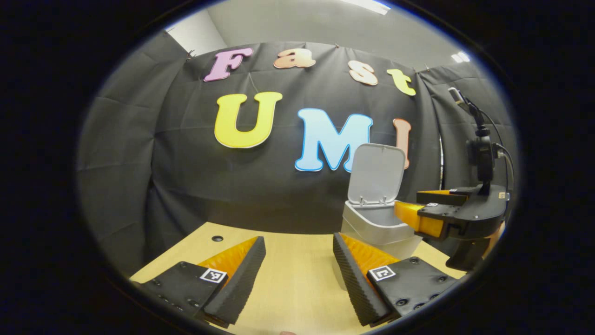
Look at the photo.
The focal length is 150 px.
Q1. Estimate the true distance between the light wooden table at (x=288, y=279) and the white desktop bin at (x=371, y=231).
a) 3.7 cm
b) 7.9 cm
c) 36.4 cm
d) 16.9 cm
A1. c) 36.4 cm

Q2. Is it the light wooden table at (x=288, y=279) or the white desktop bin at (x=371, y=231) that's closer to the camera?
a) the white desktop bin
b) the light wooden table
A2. a) the white desktop bin

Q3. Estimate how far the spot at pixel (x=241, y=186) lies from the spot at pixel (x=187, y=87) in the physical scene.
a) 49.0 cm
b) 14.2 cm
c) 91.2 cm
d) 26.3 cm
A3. c) 91.2 cm

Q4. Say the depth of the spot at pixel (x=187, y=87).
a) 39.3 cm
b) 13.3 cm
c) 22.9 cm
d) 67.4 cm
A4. d) 67.4 cm

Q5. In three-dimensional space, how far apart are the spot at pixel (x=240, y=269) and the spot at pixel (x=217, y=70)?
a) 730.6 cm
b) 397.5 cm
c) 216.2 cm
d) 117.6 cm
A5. d) 117.6 cm

